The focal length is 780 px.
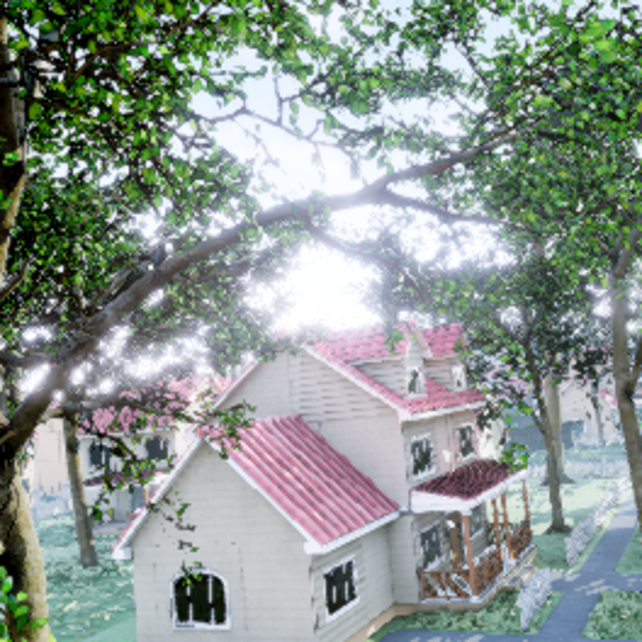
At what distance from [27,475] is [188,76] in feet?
254

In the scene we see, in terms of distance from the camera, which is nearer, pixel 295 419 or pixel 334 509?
pixel 334 509

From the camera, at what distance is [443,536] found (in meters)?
27.6

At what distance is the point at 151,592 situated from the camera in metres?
23.8

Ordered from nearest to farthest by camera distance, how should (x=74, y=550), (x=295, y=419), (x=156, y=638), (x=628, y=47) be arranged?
(x=628, y=47) < (x=156, y=638) < (x=295, y=419) < (x=74, y=550)

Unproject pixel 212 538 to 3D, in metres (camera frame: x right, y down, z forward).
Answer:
(-2.90, 6.12, 22.91)

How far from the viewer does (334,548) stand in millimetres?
21514

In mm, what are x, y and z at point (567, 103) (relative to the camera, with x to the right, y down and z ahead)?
(3242, -2833, 9680)

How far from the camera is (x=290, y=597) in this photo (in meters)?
21.6

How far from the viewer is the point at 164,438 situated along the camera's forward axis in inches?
2106

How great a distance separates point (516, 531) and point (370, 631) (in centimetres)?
832

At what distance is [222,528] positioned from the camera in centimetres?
2277

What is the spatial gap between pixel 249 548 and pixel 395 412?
21.2 ft

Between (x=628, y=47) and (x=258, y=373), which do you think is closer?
(x=628, y=47)

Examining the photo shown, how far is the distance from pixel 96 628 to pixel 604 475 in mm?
34307

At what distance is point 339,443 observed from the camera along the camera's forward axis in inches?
1050

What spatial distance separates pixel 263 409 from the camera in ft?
92.4

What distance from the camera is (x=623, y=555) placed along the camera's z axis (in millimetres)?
29456

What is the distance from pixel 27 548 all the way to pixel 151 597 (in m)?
13.4

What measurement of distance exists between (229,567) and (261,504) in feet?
6.69

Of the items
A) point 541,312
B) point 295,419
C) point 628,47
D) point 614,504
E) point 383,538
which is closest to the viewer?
point 628,47

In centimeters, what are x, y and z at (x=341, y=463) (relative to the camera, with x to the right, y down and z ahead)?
(84, 461, 2582)
